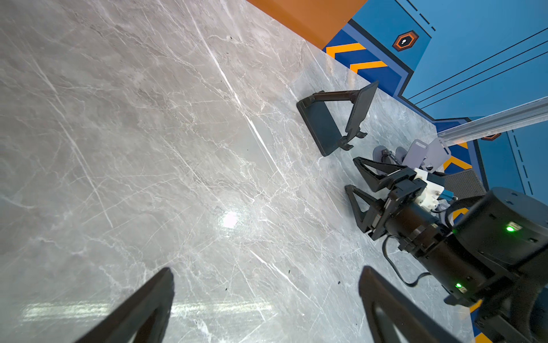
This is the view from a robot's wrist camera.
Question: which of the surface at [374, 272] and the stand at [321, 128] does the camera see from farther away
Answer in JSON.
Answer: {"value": "stand at [321, 128]"}

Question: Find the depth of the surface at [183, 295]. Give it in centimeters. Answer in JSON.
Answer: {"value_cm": 22.0}

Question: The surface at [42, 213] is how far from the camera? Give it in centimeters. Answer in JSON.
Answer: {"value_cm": 18.2}

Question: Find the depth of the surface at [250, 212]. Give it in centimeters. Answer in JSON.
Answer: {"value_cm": 27.9}

